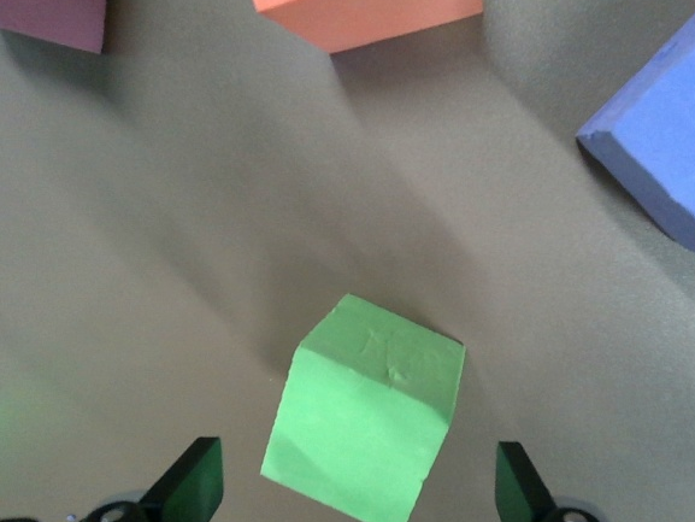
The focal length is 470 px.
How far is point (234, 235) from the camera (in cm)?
22.1
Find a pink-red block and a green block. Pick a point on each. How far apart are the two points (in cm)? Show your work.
Pink-red block: at (339, 23), depth ≈ 15.4 cm
Green block: at (370, 392), depth ≈ 16.0 cm
Offset in the image plane ≈ 12.4 cm
Depth offset = 16.0 - 15.4 = 0.6 cm
Total distance = sqrt(offset in the image plane^2 + depth offset^2) = sqrt(12.4^2 + 0.6^2) = 12.4 cm
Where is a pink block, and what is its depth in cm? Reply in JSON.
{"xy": [63, 18], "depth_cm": 18.8}
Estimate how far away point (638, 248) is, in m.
0.18
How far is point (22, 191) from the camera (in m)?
0.24
